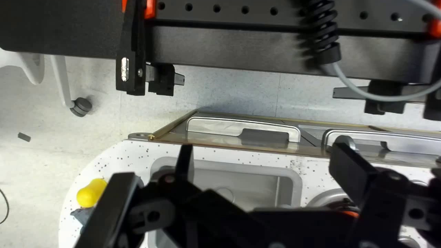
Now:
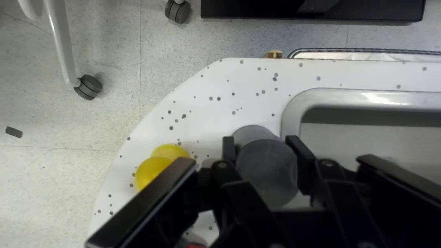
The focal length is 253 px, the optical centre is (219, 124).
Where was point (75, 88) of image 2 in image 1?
[70, 108]
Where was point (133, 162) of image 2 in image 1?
[81, 185]
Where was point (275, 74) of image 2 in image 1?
[147, 149]
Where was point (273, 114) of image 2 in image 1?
[146, 167]
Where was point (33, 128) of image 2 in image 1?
[39, 135]
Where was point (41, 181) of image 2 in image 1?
[43, 175]
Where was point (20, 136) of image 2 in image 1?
[28, 140]
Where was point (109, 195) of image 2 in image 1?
[70, 200]
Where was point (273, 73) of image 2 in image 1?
[146, 148]
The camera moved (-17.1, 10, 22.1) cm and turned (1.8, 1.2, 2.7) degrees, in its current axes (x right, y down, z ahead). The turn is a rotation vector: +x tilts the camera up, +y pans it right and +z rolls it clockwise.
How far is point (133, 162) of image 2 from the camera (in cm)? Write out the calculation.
Match in image 1: (81, 185)
Lens distortion: small
With the camera's turn undone = (81, 185) rotated by (-1.8, -1.2, -2.7) degrees = (76, 201)
Disparity in x = 76 − 133 = -57 px
Pixels from centre = 76 − 219 = -143 px
Depth = (focal length × move right − pixels from centre × move ahead) / disparity = (253 × (-17.1) − (-143) × 22.1) / (-57) = (-4326.3 − (-3160.3)) / (-57) = -1166 / (-57) = 20.5 cm
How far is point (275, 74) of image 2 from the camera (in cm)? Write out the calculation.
Match in image 1: (147, 149)
Lens distortion: small
With the camera's turn undone = (147, 149) rotated by (-1.8, -1.2, -2.7) degrees = (142, 161)
Disparity in x = 142 − 275 = -133 px
Pixels from centre = 142 − 219 = -77 px
Depth = (focal length × move right − pixels from centre × move ahead) / disparity = (253 × (-17.1) − (-77) × 22.1) / (-133) = (-4326.3 − (-1701.7)) / (-133) = -2624.6 / (-133) = 19.7 cm
